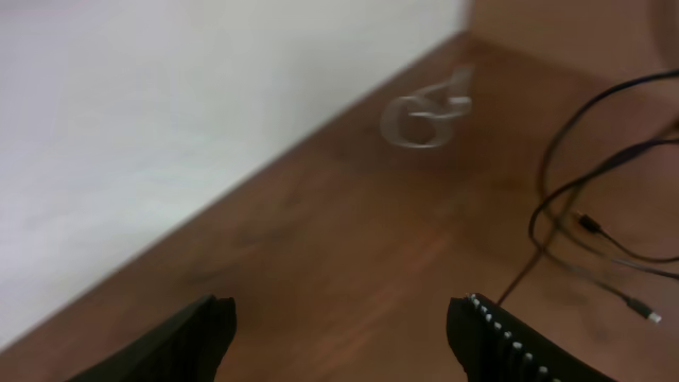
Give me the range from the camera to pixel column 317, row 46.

0.596 m.

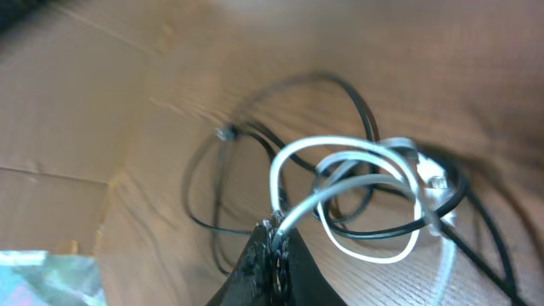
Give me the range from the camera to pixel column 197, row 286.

0.368 m.

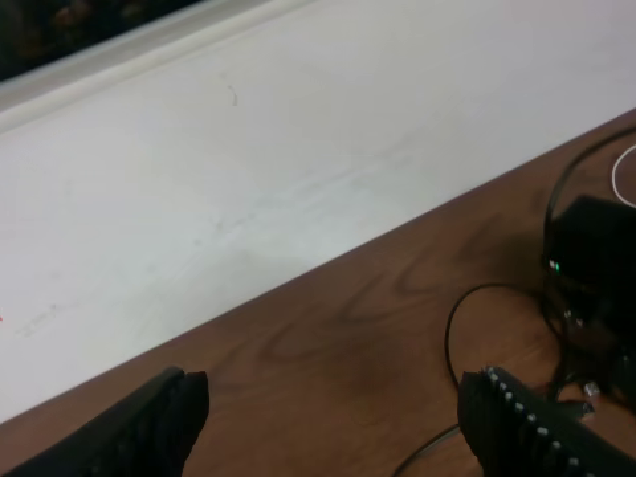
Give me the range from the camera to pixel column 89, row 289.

0.542 m.

